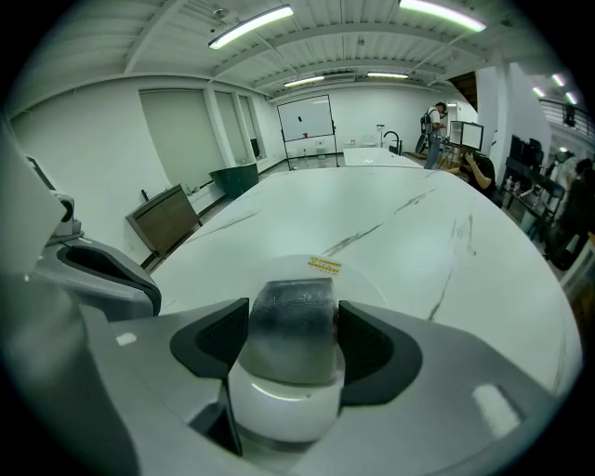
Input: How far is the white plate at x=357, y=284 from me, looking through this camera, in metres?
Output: 0.12 metres.
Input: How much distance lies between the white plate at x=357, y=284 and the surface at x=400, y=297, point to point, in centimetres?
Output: 4 centimetres.
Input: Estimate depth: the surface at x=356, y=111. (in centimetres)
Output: 352 centimetres.
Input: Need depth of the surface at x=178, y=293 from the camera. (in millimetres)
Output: 152 millimetres.
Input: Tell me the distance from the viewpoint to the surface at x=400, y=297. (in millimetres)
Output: 107 millimetres.
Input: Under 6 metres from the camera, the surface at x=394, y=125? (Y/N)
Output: Y.
